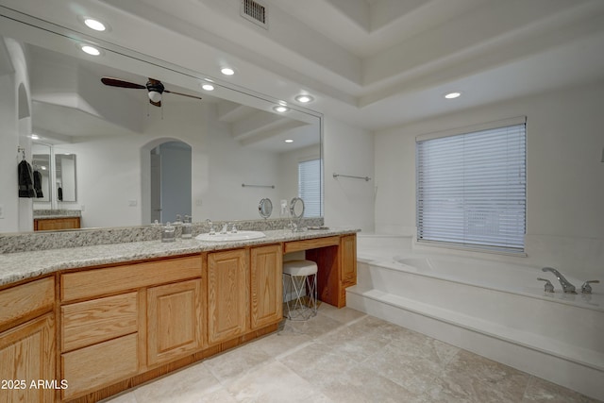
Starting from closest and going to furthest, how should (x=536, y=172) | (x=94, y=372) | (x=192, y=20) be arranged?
(x=94, y=372), (x=192, y=20), (x=536, y=172)

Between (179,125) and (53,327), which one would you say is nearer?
(53,327)

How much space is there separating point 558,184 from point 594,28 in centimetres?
142

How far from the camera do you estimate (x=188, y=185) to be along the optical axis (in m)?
2.31

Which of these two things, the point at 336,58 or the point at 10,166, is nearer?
the point at 10,166

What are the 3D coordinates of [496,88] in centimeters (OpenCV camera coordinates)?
(183, -106, 251)

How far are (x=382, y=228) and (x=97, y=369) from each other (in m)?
3.45

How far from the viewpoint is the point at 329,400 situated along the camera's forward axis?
1.50 m

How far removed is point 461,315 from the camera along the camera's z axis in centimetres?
219

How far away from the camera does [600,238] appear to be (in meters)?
2.38

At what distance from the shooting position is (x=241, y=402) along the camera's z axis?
4.86 feet

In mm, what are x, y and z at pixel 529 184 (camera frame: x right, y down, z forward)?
(2341, -174, 2748)

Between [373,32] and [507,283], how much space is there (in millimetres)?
2629

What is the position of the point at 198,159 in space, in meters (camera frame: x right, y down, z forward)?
(-0.93, -0.38, 2.42)

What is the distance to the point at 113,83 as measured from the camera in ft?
6.37

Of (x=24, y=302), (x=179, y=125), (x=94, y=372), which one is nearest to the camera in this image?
(x=24, y=302)

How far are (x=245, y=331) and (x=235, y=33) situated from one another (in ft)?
7.08

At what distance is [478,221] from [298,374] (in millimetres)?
2659

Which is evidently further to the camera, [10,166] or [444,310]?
[444,310]

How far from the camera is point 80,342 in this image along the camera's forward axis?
1.37m

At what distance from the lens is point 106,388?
59.9 inches

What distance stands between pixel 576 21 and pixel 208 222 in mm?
3032

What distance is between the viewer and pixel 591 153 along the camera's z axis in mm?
2430
